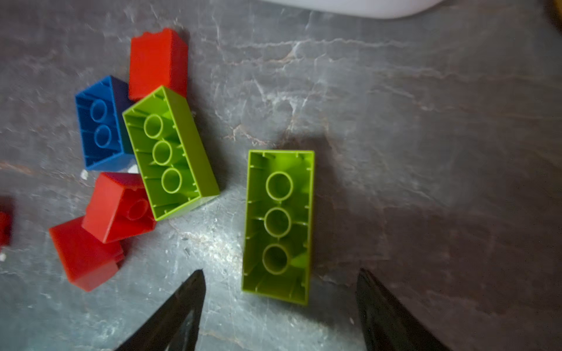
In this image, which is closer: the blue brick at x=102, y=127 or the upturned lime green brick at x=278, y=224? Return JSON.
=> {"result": "upturned lime green brick"}
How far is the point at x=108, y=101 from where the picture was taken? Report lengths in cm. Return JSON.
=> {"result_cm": 12.8}
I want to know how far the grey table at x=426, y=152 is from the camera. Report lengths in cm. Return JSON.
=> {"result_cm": 9.8}
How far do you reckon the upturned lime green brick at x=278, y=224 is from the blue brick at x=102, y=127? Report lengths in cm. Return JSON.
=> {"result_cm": 12.4}
